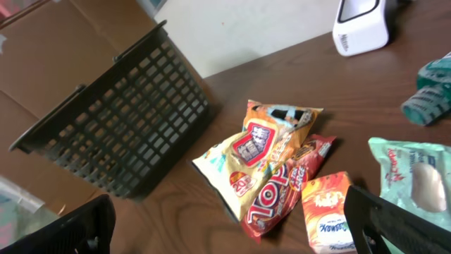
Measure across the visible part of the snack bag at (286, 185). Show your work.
True size ≈ 16.0 cm
Opposite edges: (249, 236), (323, 137)
Size in pixels = √((323 - 249)² + (236 - 137)²) = 124 px
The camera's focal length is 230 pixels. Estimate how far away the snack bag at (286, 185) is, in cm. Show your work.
Distance from the camera = focal length · true size / size in pixels = 230 · 16.0 / 124 = 29.7 cm
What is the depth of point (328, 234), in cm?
21.3
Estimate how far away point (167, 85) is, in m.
0.557
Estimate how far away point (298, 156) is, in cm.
30.6
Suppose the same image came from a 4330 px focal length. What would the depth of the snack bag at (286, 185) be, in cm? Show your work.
Distance from the camera = focal length · true size / size in pixels = 4330 · 16.0 / 124 = 558.7 cm
